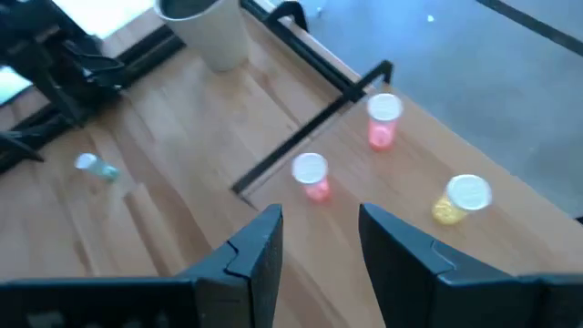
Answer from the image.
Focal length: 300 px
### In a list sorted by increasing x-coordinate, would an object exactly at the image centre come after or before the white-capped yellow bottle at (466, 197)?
Before

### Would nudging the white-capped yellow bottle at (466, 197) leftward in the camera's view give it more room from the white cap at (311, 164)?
No

